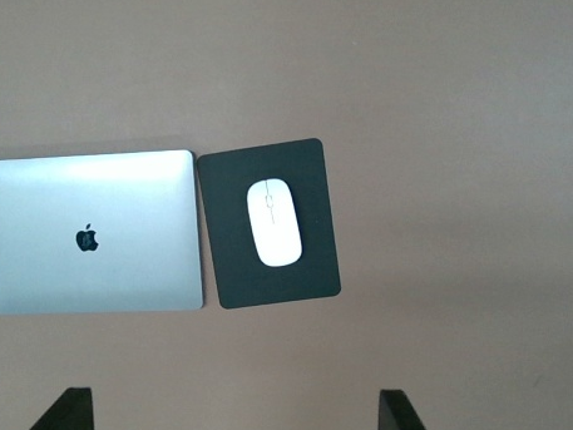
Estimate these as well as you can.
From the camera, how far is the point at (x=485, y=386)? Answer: About 0.659 m
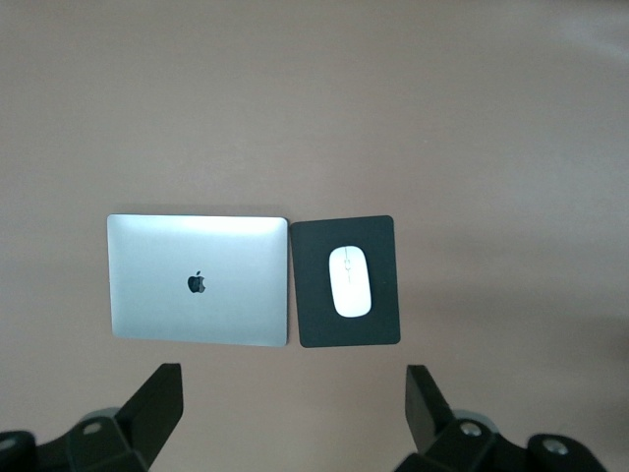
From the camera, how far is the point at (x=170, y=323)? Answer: About 0.641 m
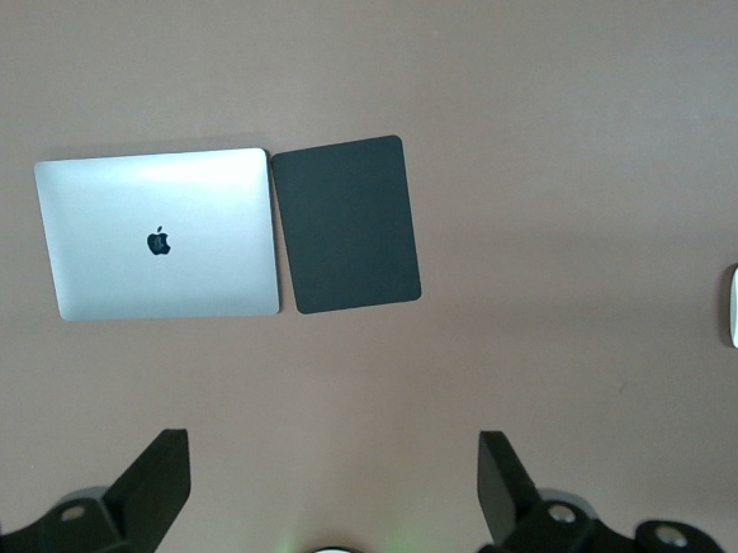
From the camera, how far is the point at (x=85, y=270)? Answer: About 0.646 m
